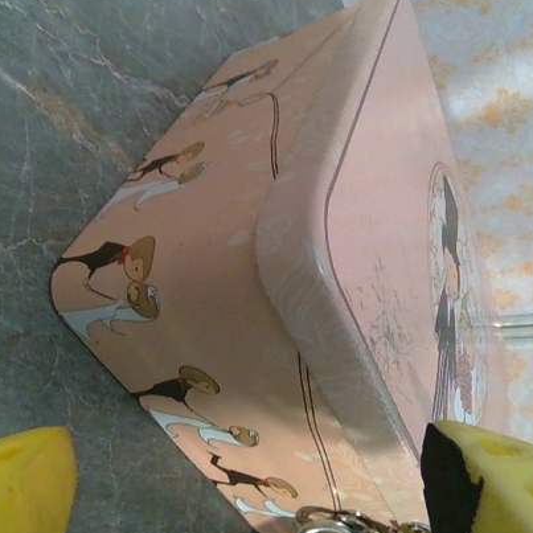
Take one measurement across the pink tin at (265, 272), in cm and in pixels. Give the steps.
True size ≈ 17.5 cm
Edges: (213, 76), (329, 508)
Size in pixels = sqrt((329 - 213)^2 + (508 - 76)^2) = 447 px
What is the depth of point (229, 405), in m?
0.149
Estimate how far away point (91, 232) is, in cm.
15.6
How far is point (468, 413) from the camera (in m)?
0.207
